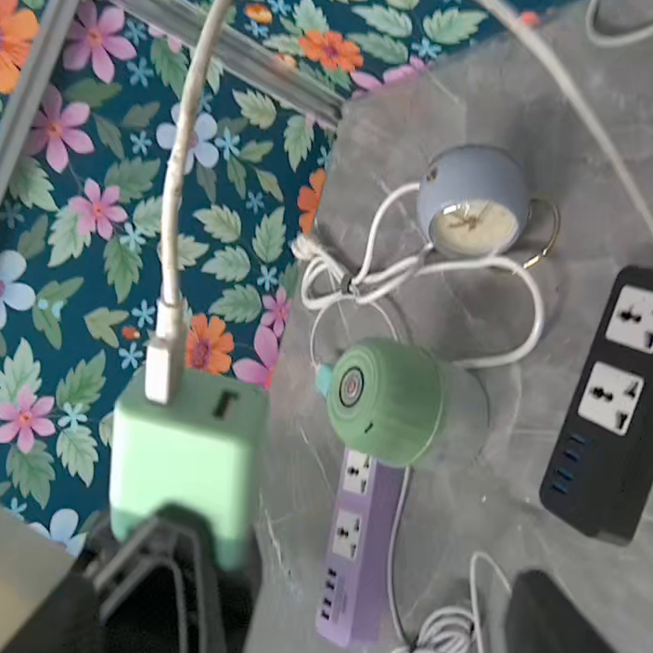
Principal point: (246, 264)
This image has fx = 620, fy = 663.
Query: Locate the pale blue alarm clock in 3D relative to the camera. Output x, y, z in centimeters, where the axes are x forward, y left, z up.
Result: (46.8, -14.3, 3.5)
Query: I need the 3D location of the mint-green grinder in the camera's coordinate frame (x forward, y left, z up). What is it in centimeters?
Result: (44.2, -7.3, -10.1)
